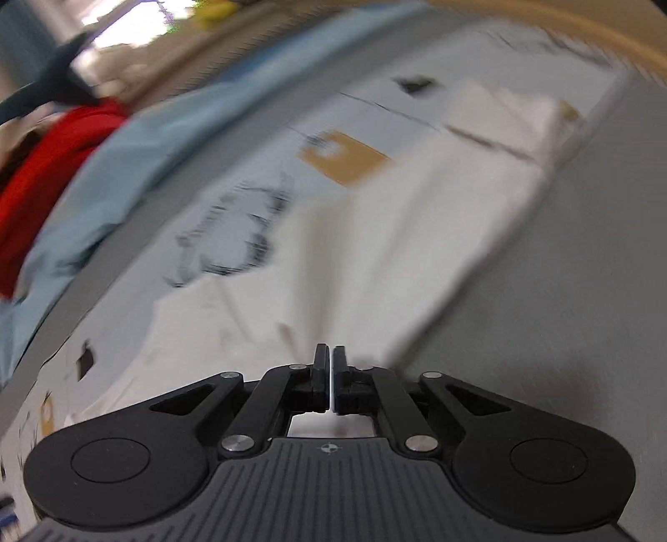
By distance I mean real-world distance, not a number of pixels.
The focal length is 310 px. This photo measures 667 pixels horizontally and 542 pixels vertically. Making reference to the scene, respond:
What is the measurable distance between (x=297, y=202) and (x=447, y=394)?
27.8 centimetres

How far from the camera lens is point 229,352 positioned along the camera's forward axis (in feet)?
0.84

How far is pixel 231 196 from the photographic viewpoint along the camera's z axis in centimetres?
37.8

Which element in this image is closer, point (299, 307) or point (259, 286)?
point (299, 307)

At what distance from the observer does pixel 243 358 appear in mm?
247

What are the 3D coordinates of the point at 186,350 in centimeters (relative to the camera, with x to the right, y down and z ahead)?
(-14.1, 7.0, 27.6)

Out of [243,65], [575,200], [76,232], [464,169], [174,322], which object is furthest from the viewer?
[243,65]

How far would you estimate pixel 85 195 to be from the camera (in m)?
0.47

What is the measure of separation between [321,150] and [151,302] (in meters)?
0.28

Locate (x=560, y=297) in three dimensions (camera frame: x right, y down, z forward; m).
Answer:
(0.162, 0.013, 0.176)

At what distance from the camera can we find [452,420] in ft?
0.21

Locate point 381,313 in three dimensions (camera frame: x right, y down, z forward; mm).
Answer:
(36, 24, 219)

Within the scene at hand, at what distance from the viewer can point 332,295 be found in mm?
243

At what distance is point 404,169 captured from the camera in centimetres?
29.1

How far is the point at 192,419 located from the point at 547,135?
1.184 feet

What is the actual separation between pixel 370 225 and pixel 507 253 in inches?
4.74

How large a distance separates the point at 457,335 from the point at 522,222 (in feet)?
0.37

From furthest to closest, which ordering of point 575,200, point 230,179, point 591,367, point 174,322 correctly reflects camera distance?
point 230,179
point 174,322
point 575,200
point 591,367

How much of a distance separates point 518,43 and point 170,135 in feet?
2.19

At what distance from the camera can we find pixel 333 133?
37.1 centimetres

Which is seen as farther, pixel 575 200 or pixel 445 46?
pixel 445 46

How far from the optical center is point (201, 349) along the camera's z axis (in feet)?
0.88
